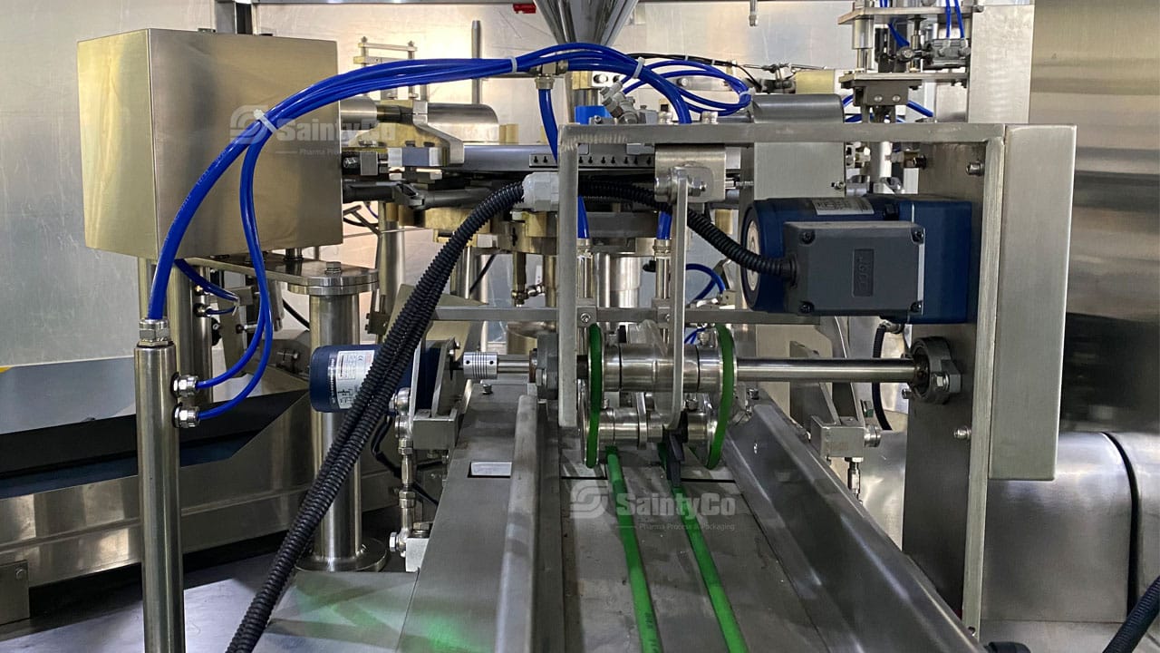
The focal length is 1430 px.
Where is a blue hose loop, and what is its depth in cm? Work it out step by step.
Pixel: (347, 90)
Endpoints: (152, 285), (718, 71)
Apparent size = √((718 − 152)² + (285 − 71)²) = 605 px
Actual size ≈ 63.8 cm
Distance = focal length × actual size ÷ apparent size = 1430 × 63.8 ÷ 605 = 150.8 cm
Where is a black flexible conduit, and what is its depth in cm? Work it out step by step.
Pixel: (694, 223)
Endpoints: (583, 179), (791, 274)
Apparent size = √((791 − 583)² + (274 − 179)²) = 229 px
Actual size ≈ 19.4 cm
Distance = focal length × actual size ÷ apparent size = 1430 × 19.4 ÷ 229 = 121.1 cm
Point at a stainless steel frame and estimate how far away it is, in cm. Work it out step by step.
Pixel: (982, 347)
Endpoints: (565, 128), (1056, 424)
Apparent size = √((1056 − 565)² + (424 − 128)²) = 573 px
Actual size ≈ 45.1 cm
Distance = focal length × actual size ÷ apparent size = 1430 × 45.1 ÷ 573 = 112.6 cm
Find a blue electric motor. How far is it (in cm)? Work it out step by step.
Pixel: (913, 209)
Endpoints: (741, 232), (971, 258)
Apparent size = √((971 − 741)² + (258 − 232)²) = 231 px
Actual size ≈ 18.7 cm
Distance = focal length × actual size ÷ apparent size = 1430 × 18.7 ÷ 231 = 115.8 cm
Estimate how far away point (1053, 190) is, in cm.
111.1
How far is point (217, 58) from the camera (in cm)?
170.6
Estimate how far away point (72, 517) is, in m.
1.996
